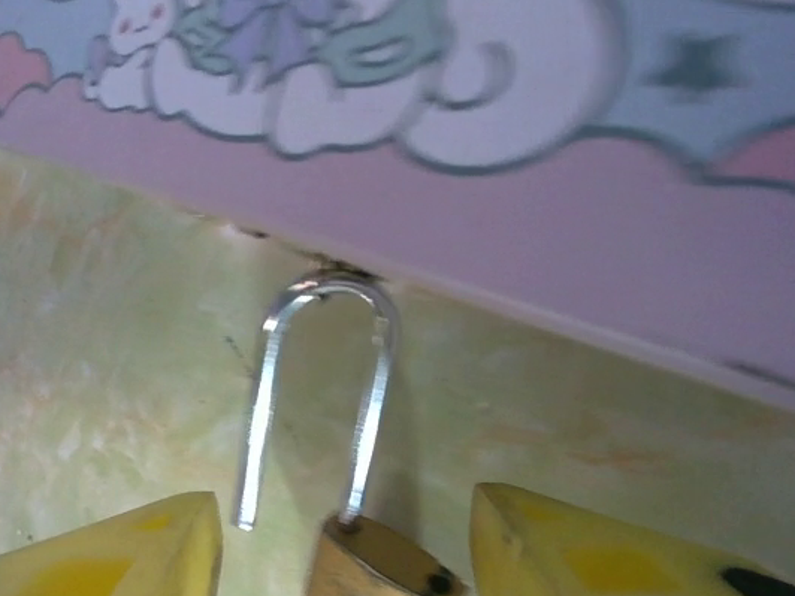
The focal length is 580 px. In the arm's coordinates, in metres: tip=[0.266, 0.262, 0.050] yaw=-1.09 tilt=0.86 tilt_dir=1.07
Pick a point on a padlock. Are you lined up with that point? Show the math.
Padlock: at (378, 592)
Going straight down, the gripper lands at: (443, 493)
Error right in the picture ≈ -0.006 m
Error up in the picture ≈ -0.016 m
Picture right, in the arm's axes = (cos(yaw), sin(yaw)) = (cos(-1.09), sin(-1.09)) = (0.462, -0.887)
Picture up, in the arm's axes = (-sin(yaw), cos(yaw)) = (0.887, 0.462)
Move = error right * picture right + error up * picture up = -0.006 * (0.462, -0.887) + (-0.016) * (0.887, 0.462) = (-0.017, -0.002) m
New position = tip + move = (0.266, 0.262) + (-0.017, -0.002) = (0.249, 0.260) m
Length of the move = sqrt((-0.017)^2 + (-0.002)^2) = 0.017 m
Lined up (within 0.02 m)? 0.017 < 0.02, so yes
